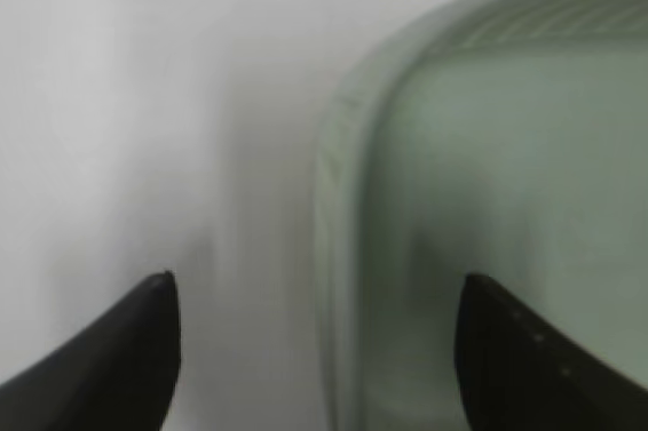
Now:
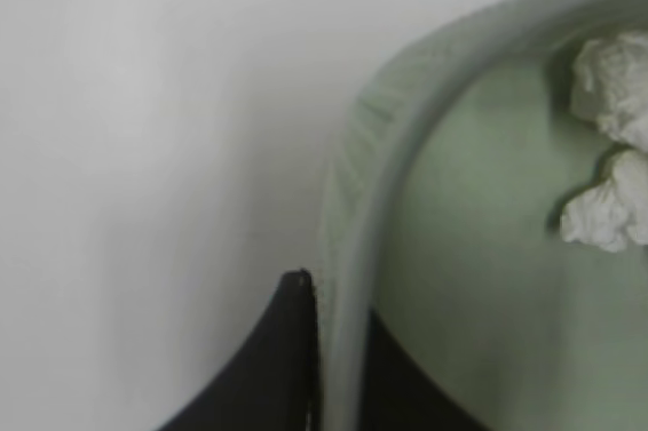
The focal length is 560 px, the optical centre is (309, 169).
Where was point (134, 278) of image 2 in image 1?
out of view
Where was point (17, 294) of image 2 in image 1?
out of view
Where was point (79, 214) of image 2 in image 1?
out of view
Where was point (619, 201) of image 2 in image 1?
out of view
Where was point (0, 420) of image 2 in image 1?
out of view
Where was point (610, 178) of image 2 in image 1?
out of view
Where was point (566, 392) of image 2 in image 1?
out of view
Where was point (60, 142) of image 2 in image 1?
out of view
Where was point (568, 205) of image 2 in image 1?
out of view
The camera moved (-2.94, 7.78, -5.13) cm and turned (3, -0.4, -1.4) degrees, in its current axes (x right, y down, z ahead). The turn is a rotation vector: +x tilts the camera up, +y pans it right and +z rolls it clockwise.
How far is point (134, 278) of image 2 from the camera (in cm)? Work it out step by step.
In image 1: out of view, so can't triangulate
Depth by eye ≈ 18.4 cm
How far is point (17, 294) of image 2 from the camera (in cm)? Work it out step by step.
In image 1: out of view, so can't triangulate
Depth by eye ≈ 18.1 cm
